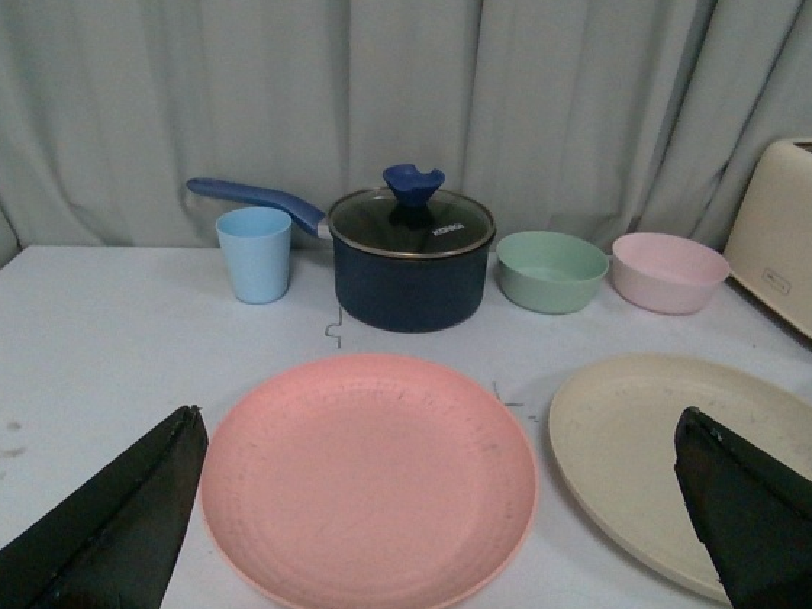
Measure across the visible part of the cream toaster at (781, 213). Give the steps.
Physical size ≈ 18.2 cm
Opposite edges: (781, 141), (781, 316)
Size in the image = 316 − 141 = 175 px
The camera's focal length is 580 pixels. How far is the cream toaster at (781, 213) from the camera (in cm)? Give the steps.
Depth = focal length × physical size / size in the image = 580 × 18.2 / 175 = 60.3 cm
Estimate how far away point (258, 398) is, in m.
0.453
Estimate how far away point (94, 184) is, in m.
0.654
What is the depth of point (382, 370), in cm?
49.3
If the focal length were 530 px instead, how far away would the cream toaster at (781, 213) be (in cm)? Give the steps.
Depth = focal length × physical size / size in the image = 530 × 18.2 / 175 = 55.1 cm
